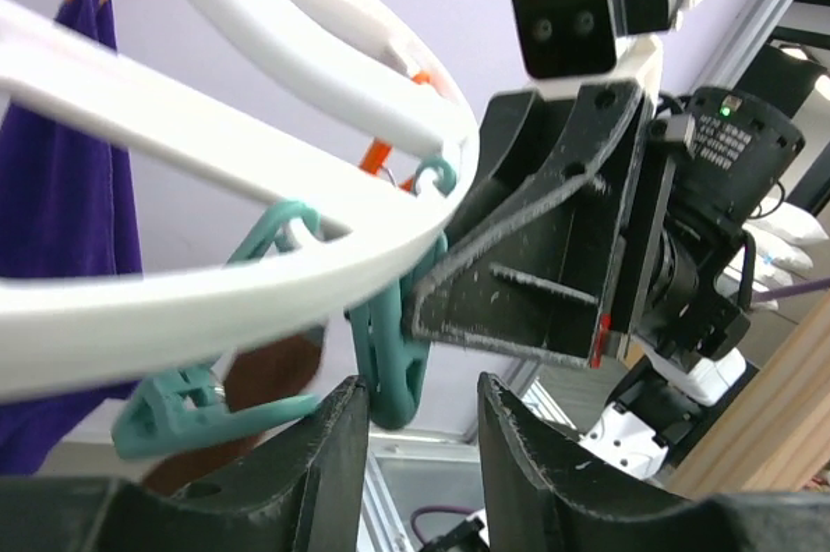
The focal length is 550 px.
- Is the purple sock seen at (x=48, y=246) left or right of the gripper, and by how much, in centimeters?
- left 18.0 cm
- How far in front of the tool tip does the purple sock seen at (x=48, y=246) sit along the gripper's pointing direction, ignoring sideways offset, in centimeters?
- 11.0 cm
